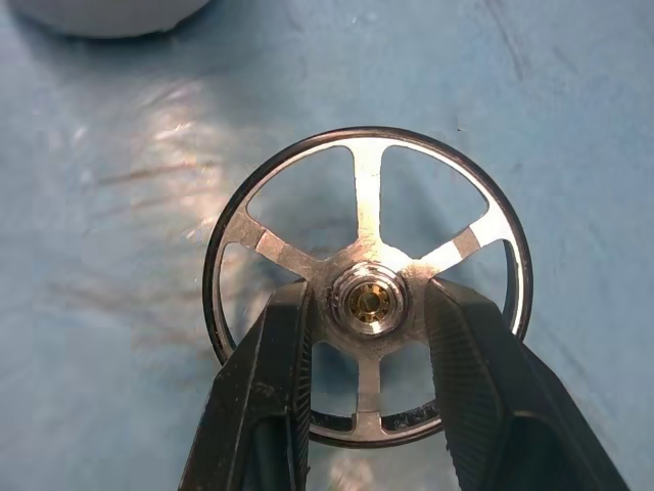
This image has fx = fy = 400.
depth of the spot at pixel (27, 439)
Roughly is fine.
13 cm

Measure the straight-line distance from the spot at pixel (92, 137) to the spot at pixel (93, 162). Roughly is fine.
1 cm

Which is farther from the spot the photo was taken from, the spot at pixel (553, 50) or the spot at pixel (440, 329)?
The spot at pixel (553, 50)

